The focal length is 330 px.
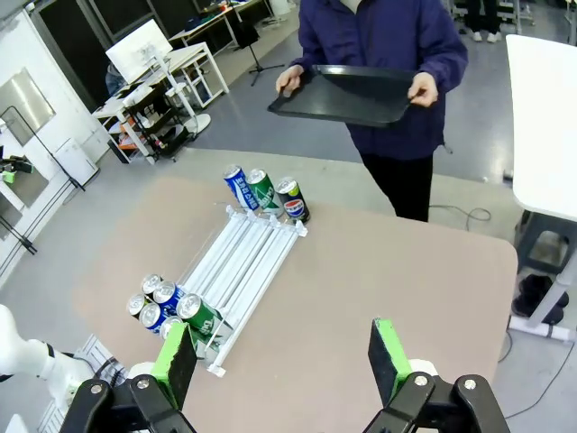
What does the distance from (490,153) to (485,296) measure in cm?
177.8

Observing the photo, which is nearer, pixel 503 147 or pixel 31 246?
pixel 503 147

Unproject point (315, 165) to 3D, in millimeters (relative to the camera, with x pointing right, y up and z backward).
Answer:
(180, 431, -2309)

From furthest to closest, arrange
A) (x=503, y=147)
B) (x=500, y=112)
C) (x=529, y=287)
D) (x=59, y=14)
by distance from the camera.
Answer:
(x=59, y=14) → (x=500, y=112) → (x=503, y=147) → (x=529, y=287)

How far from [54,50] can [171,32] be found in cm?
193.3

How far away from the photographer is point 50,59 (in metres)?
2.998

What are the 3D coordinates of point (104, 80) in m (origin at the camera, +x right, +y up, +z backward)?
(-2.610, 2.043, -3.779)

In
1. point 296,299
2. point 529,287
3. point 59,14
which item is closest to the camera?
point 296,299

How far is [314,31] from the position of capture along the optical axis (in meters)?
0.784

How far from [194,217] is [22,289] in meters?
3.445

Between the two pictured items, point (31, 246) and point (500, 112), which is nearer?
point (500, 112)

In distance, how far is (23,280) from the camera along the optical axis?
2.927 m

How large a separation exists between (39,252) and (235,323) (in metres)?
3.840

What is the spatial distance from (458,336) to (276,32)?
17.813ft

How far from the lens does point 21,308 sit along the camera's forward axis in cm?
261.7

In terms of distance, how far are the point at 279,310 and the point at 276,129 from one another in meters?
2.370

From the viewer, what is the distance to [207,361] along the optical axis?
0.603 m

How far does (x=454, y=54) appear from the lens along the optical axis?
643mm

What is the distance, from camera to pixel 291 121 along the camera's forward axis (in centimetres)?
280.1

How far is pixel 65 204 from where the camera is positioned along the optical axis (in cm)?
359.3

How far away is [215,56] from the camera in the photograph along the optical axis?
4.882 meters

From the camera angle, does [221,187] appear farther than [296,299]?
Yes

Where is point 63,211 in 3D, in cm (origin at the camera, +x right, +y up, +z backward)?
(-288.5, 18.6, -349.0)
